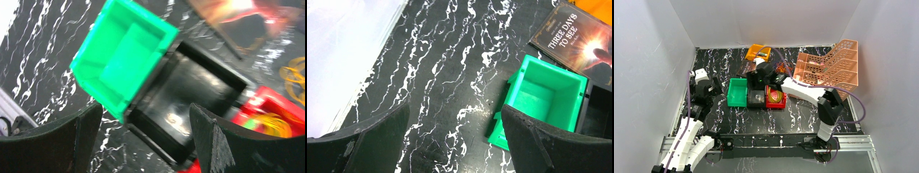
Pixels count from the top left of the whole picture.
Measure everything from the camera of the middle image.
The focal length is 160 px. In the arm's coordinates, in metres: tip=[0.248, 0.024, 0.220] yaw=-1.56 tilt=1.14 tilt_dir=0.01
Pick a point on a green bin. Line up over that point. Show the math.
Green bin: pixel (548, 91)
Going straight down, the gripper lands at: (456, 119)
Offset right in the image ~ 0.213 m
Offset up in the image ~ 0.063 m
Image right, in the arm's axes = (cos(yaw), sin(yaw)) = (cos(-1.56), sin(-1.56)) = (0.011, -1.000)
Image up, in the arm's axes = (-sin(yaw), cos(yaw)) = (1.000, 0.011)
Move = offset right * image right + offset up * image up = 0.213 * (0.011, -1.000) + 0.063 * (1.000, 0.011) = (0.065, -0.212) m
Target = tip + move = (0.248, 0.024) + (0.065, -0.212) = (0.313, -0.188) m
Length of the move = sqrt(0.065**2 + (-0.212)**2) = 0.222 m
Lined up before the move (within 0.02 m)? 0.222 >= 0.02, so no
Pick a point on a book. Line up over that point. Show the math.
Book: pixel (580, 40)
Going straight down, the gripper lands at: (456, 119)
Offset right in the image ~ 0.306 m
Offset up in the image ~ 0.189 m
Image right, in the arm's axes = (cos(yaw), sin(yaw)) = (cos(-1.56), sin(-1.56)) = (0.011, -1.000)
Image up, in the arm's axes = (-sin(yaw), cos(yaw)) = (1.000, 0.011)
Move = offset right * image right + offset up * image up = 0.306 * (0.011, -1.000) + 0.189 * (1.000, 0.011) = (0.192, -0.304) m
Target = tip + move = (0.248, 0.024) + (0.192, -0.304) = (0.440, -0.280) m
Length of the move = sqrt(0.192**2 + (-0.304)**2) = 0.360 m
Lined up before the move (within 0.02 m)? 0.360 >= 0.02, so no
